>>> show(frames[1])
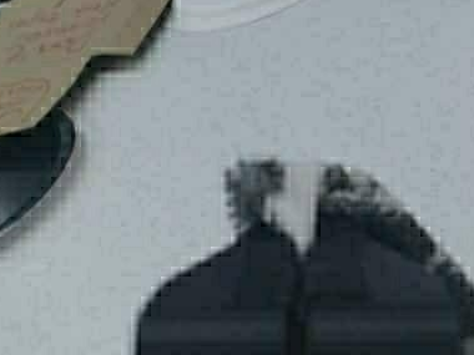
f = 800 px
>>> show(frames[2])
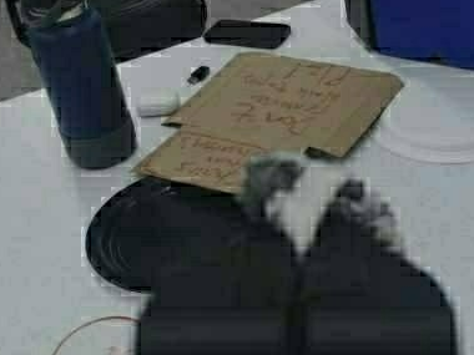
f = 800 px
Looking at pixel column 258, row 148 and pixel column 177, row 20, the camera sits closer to pixel column 258, row 148.
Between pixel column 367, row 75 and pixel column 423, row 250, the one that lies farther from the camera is pixel column 367, row 75.
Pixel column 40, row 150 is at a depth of 107.3 centimeters.
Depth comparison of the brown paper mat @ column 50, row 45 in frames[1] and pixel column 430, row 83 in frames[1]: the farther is the brown paper mat @ column 50, row 45 in frames[1].
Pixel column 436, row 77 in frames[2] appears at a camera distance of 103.6 centimeters.
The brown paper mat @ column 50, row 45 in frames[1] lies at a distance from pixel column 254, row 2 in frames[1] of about 20.9 centimeters.
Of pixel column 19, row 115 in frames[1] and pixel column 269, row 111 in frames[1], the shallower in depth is pixel column 269, row 111 in frames[1].
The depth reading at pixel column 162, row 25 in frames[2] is 207.7 centimeters.
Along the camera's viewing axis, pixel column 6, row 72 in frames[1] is 79.8 centimeters out.
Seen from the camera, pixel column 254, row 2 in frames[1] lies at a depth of 75.2 centimeters.
